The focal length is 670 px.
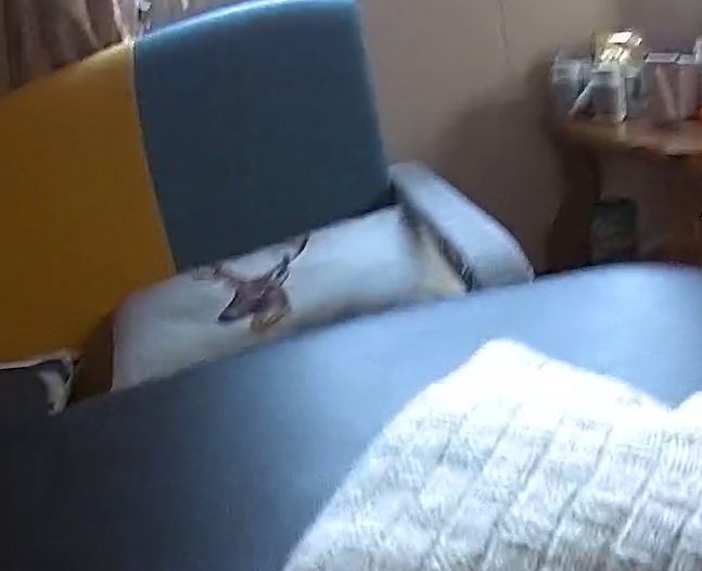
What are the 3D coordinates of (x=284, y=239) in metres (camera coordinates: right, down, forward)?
(-0.113, -0.081, 1.141)

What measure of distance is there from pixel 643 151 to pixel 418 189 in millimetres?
380

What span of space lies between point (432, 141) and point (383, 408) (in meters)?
1.016

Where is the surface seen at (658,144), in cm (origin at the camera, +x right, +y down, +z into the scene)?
(49.4, -26.0, 103.5)

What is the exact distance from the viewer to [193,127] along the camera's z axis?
111.6 centimetres

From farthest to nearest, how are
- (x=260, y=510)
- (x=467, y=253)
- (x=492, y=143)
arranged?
(x=492, y=143) > (x=467, y=253) > (x=260, y=510)

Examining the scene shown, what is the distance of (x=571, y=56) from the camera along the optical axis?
1405 millimetres

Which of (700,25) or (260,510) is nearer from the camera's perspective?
(260,510)

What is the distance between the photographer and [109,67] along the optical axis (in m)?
1.109

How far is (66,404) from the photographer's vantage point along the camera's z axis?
1076 millimetres

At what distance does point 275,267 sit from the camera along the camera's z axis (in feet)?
3.313

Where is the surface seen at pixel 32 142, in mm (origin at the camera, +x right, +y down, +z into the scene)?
(-582, -287, 1105)

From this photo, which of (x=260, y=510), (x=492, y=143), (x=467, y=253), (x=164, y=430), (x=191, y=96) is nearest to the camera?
(x=260, y=510)

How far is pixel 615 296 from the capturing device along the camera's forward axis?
59.5 cm

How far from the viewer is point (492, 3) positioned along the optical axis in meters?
1.366

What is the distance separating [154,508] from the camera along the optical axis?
46.0 cm

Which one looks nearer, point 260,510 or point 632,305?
point 260,510

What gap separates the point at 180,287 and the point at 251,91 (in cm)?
34.8

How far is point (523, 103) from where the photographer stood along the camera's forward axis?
4.667 ft

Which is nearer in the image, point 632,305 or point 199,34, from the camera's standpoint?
point 632,305

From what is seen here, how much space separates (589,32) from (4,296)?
4.284 feet

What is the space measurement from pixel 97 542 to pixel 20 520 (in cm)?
11.0

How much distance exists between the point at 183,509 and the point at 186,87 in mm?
849
